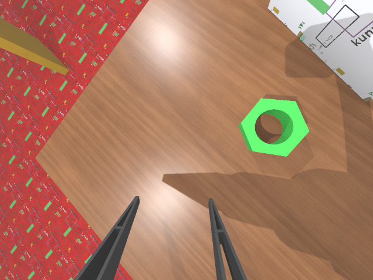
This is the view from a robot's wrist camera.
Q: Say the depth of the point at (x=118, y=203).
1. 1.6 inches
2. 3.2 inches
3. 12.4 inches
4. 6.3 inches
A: 4
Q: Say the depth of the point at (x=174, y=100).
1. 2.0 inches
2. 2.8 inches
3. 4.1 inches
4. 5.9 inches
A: 4
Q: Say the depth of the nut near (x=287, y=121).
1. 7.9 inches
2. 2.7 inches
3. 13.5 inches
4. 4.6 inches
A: 4
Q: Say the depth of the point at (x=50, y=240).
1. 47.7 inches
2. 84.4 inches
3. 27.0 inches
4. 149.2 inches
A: 1
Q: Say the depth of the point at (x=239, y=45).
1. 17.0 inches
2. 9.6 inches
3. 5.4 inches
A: 3
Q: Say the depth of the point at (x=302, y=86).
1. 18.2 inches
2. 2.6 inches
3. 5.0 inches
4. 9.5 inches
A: 3
